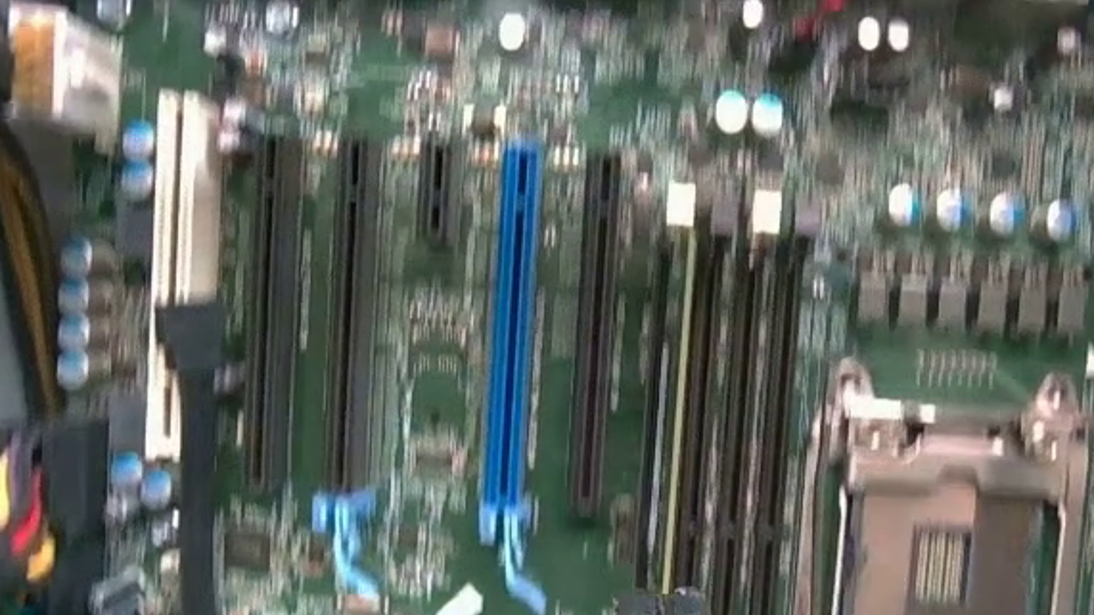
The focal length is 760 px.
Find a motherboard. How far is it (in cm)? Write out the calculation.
Location: (610, 301)
Edge pixels: (71, 391), (1092, 416)
Apparent size = sqrt((1092 - 71)^2 + (416 - 391)^2) = 1021 px
True size ≈ 26.9 cm
Depth = focal length * true size / apparent size = 760 * 26.9 / 1021 = 20.0 cm
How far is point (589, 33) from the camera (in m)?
0.193
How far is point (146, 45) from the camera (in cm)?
19.0
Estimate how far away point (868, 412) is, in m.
0.197
